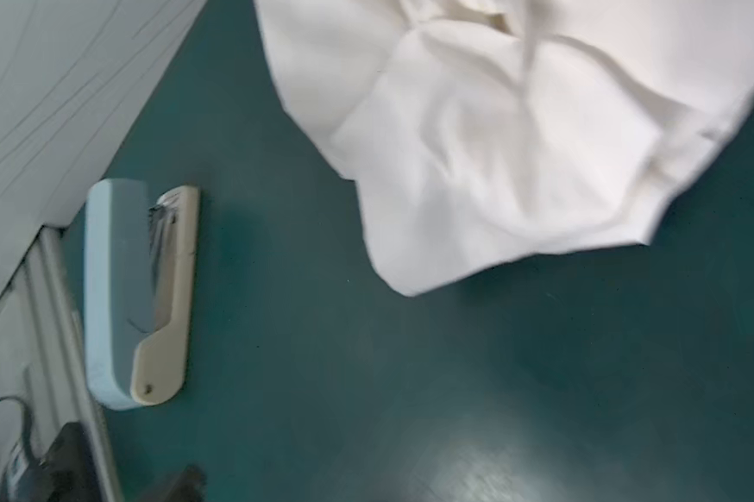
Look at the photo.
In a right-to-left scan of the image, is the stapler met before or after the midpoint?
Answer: After
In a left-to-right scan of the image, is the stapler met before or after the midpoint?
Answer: Before
